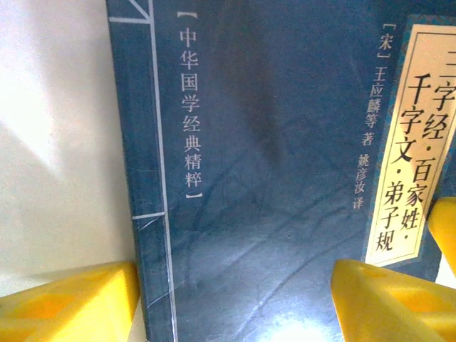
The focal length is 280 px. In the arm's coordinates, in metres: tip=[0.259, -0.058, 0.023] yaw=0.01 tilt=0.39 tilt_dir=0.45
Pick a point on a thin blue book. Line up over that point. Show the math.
Thin blue book: at (288, 125)
Spot straight below the gripper: (231, 271)
Offset right in the image ≈ 0.018 m
Offset up in the image ≈ 0.049 m
Image right, in the arm's axes = (cos(yaw), sin(yaw)) = (cos(0.01), sin(0.01)) = (1.000, 0.010)
Image up, in the arm's axes = (-sin(yaw), cos(yaw)) = (-0.010, 1.000)
Move = offset right × image right + offset up × image up = 0.018 × (1.000, 0.010) + 0.049 × (-0.010, 1.000) = (0.018, 0.049) m
Target = tip + move = (0.259, -0.058) + (0.018, 0.049) = (0.277, -0.009) m
Distance to move = √(0.018² + 0.049²) = 0.052 m
Lined up before the move (within 0.02 m)? 0.052 ≥ 0.02, so no
